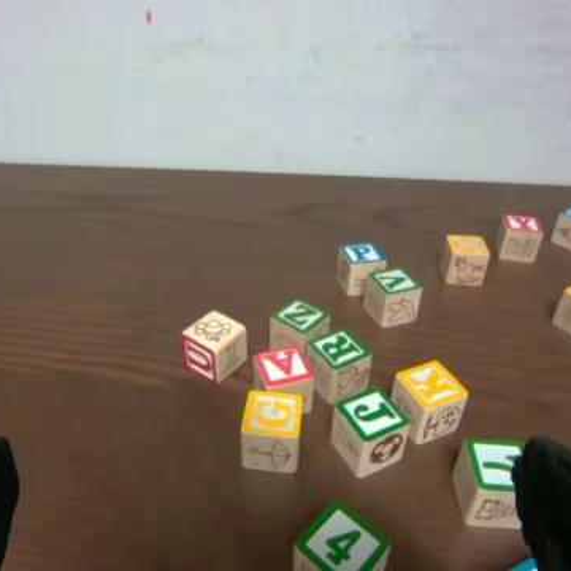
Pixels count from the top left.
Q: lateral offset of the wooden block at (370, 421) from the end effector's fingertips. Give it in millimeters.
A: Right by 56 millimeters.
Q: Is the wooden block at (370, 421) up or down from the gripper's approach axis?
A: Down.
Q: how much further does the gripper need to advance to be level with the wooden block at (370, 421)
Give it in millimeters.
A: 139 millimeters.
